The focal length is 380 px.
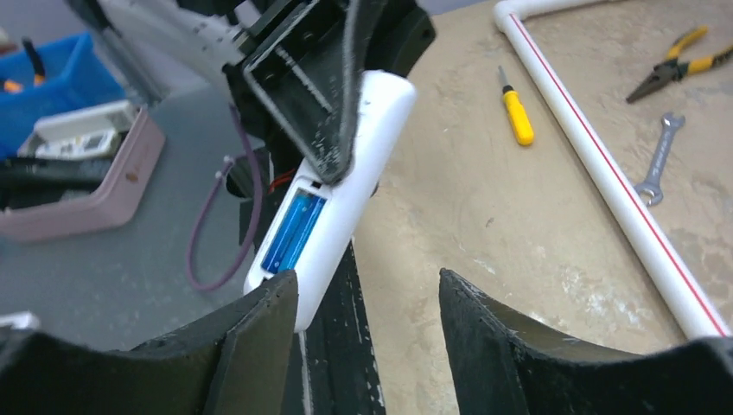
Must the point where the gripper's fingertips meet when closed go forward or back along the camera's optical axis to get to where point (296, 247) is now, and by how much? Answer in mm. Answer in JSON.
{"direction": "forward", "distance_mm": 35}

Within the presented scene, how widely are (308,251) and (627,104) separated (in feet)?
1.440

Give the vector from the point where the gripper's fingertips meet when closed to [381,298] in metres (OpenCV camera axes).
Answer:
(0.009, 0.054, 0.203)

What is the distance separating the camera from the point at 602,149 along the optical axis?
1.206 feet

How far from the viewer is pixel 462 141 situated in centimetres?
45.1

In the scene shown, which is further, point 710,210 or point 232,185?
point 232,185

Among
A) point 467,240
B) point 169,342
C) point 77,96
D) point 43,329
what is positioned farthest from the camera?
point 77,96

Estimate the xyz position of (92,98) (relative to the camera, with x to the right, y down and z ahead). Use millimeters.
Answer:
(-447, -182, 591)

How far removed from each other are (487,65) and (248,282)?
18.71 inches

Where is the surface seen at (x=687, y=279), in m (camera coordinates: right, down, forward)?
(0.237, 0.051, 0.280)

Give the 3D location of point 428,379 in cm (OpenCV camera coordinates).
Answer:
(4.4, 13.4, 30.2)

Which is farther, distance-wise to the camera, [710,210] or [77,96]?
[77,96]

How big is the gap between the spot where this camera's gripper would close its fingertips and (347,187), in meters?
0.053

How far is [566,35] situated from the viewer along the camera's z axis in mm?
537

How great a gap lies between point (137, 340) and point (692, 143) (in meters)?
0.605

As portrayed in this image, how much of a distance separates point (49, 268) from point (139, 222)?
12.1cm

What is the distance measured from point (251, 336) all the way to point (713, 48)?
62.8 centimetres

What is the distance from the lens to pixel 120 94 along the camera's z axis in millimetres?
651

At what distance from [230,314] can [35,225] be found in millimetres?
550

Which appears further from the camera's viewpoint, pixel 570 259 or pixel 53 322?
pixel 53 322

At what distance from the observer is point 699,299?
0.270 metres

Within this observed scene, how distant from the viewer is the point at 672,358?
0.127 feet

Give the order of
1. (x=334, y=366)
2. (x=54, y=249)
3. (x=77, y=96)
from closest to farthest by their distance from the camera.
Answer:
(x=334, y=366), (x=54, y=249), (x=77, y=96)

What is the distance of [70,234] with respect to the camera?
19.35 inches

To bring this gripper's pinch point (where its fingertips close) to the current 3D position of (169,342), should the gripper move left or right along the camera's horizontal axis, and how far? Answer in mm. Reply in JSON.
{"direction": "left", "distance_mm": 38}

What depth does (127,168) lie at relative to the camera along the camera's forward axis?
49.0 cm

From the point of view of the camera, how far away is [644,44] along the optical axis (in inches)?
19.37
